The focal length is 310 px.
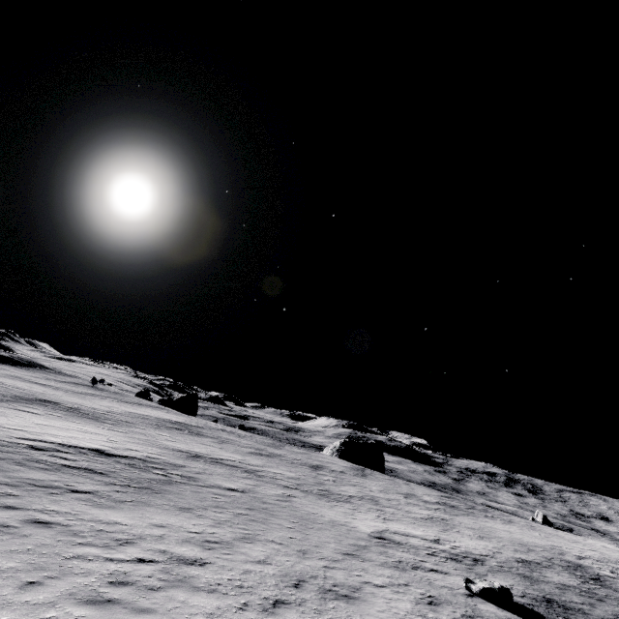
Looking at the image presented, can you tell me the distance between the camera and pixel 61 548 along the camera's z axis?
6.85m

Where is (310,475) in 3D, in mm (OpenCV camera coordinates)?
(151, 17250, 32188)

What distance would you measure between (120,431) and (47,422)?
577 cm

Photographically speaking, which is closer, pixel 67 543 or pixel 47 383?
pixel 67 543

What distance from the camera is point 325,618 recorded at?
6859 mm

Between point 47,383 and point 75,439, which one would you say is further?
point 47,383

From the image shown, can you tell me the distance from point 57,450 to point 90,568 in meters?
12.4

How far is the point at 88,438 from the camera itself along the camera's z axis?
20656 mm

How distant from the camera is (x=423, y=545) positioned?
16453 mm

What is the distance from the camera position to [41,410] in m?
27.7

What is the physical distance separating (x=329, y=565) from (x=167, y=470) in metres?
11.5

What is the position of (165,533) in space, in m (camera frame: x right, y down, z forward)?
(-4.28, 6.67, 9.22)

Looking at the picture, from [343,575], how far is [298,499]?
10485 millimetres

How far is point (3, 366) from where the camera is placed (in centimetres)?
6256

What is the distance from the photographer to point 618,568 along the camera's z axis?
22.8m

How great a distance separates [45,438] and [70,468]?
6502 millimetres

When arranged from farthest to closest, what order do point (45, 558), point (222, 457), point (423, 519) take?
point (222, 457), point (423, 519), point (45, 558)

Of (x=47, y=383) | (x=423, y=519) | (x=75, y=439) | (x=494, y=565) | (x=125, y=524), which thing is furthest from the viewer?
(x=47, y=383)

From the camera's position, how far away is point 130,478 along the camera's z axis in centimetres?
1408

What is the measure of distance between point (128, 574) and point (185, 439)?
3021cm

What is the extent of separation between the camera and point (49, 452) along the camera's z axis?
14828mm

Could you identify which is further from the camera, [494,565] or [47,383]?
[47,383]

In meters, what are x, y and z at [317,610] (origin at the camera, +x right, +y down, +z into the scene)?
(0.19, 6.92, 7.11)
